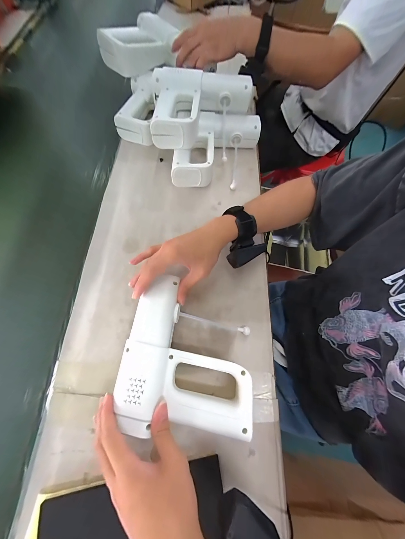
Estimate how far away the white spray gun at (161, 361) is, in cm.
28.7
